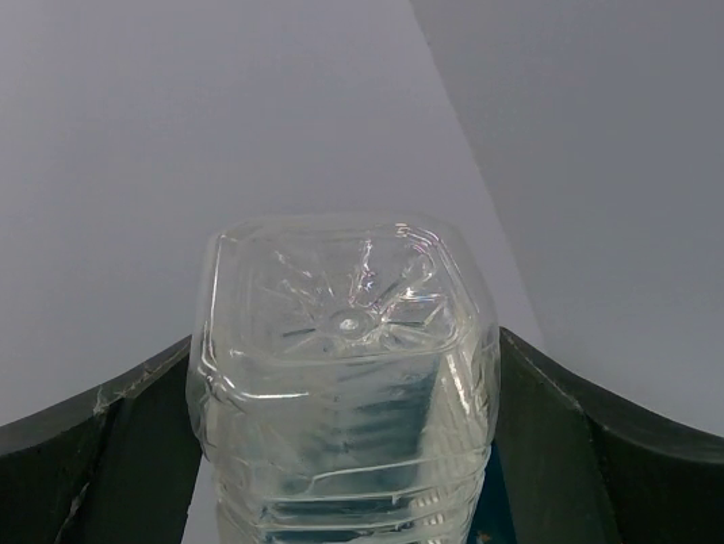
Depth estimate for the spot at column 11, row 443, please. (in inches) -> I'd say 3.0 in.
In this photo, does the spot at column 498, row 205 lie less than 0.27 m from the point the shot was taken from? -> no
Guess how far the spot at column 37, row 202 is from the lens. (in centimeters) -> 47.7 cm or so.
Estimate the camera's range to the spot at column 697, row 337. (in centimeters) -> Somewhere near 51.3 cm.
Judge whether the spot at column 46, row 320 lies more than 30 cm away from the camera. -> yes
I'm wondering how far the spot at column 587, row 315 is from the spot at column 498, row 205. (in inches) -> ~6.8 in
